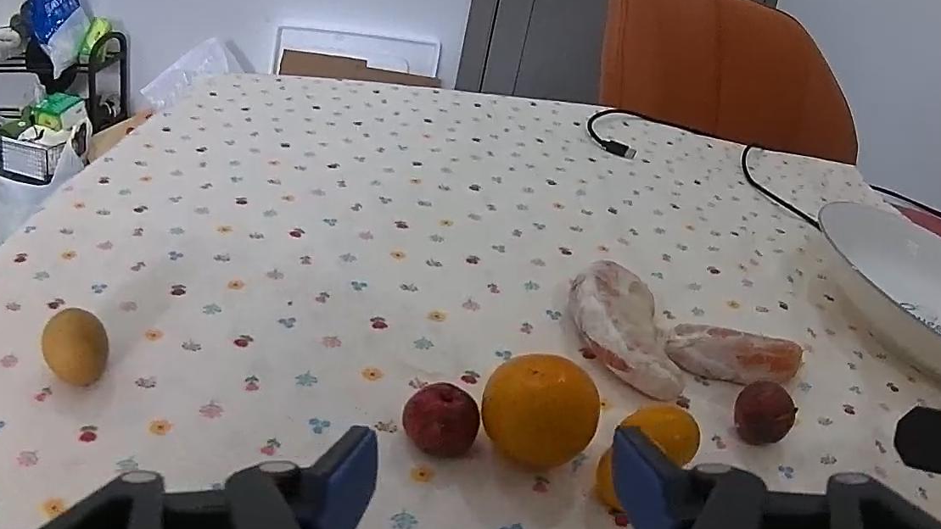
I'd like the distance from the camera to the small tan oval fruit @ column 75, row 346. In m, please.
0.185 m.
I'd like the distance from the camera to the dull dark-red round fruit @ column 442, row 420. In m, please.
0.202 m.
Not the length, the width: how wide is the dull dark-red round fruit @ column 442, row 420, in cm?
2.6 cm.
